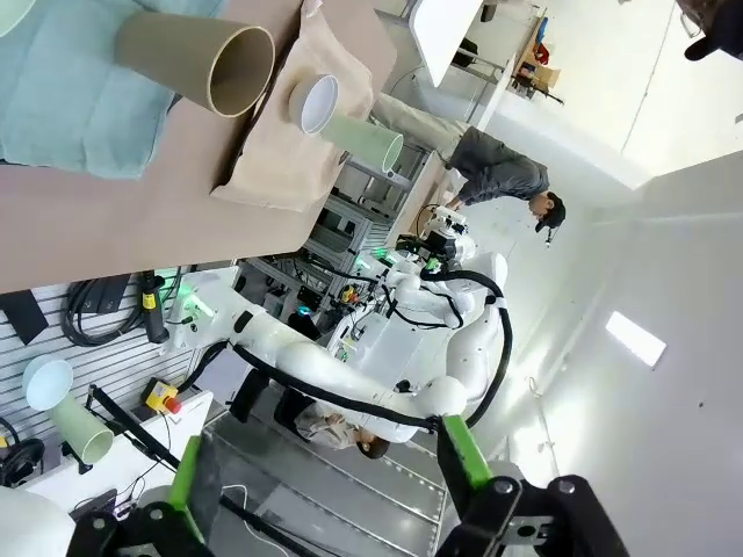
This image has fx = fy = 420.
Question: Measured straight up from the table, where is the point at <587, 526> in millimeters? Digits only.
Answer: 470

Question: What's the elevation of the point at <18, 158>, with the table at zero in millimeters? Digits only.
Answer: 26

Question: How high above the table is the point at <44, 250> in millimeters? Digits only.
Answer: 0

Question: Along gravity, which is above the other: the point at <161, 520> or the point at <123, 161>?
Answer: point at <161, 520>

